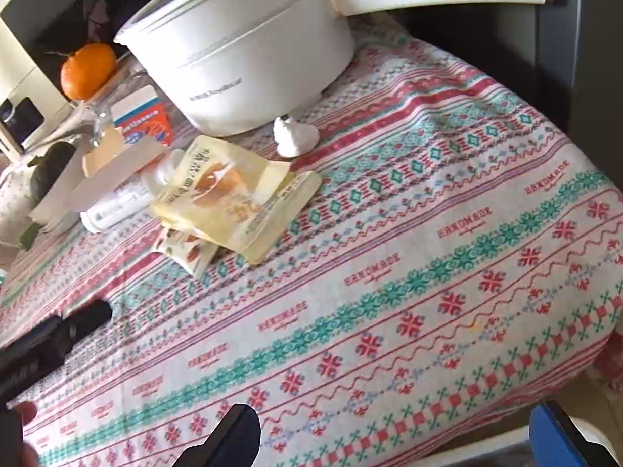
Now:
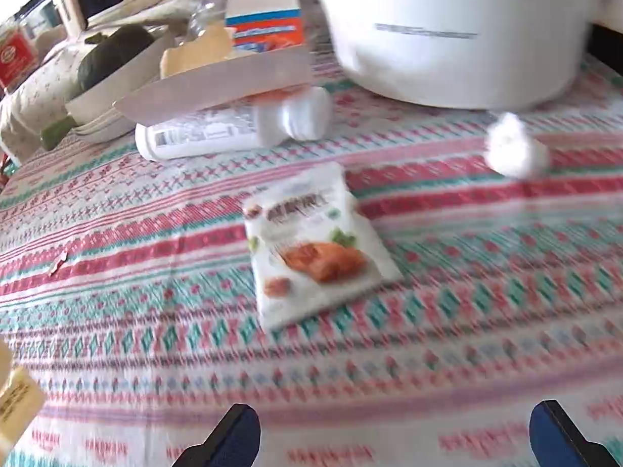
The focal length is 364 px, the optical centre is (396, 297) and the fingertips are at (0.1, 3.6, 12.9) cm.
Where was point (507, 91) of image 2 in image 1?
[288, 99]
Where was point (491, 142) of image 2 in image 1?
[277, 140]
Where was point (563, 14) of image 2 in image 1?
[300, 31]
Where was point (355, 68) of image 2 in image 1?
[198, 126]
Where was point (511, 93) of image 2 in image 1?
[291, 99]
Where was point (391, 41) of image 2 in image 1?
[202, 104]
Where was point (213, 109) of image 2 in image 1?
[120, 187]
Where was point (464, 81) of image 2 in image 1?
[255, 108]
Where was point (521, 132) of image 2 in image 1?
[286, 127]
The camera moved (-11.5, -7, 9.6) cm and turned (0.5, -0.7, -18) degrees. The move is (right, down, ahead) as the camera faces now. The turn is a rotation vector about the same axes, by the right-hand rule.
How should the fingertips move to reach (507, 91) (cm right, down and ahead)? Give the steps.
Match in image 1: (288, 99)
Lens distortion: too large to triangulate
Estimated depth ≈ 21.4 cm
Right of the camera ≈ 7.7 cm
Down from the camera ≈ -14.3 cm
Offset = (right, down, depth) - fingertips = (7.7, -14.3, 21.4) - (0.1, 3.6, 12.9) = (7.6, -17.9, 8.5) cm
Between the fingers? no
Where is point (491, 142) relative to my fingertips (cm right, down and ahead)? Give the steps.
Match in image 1: (277, 140)
Lens distortion: too large to triangulate
Estimated depth ≈ 20.2 cm
Right of the camera ≈ 5.8 cm
Down from the camera ≈ -9.5 cm
Offset = (right, down, depth) - fingertips = (5.8, -9.5, 20.2) - (0.1, 3.6, 12.9) = (5.7, -13.1, 7.3) cm
Between the fingers? no
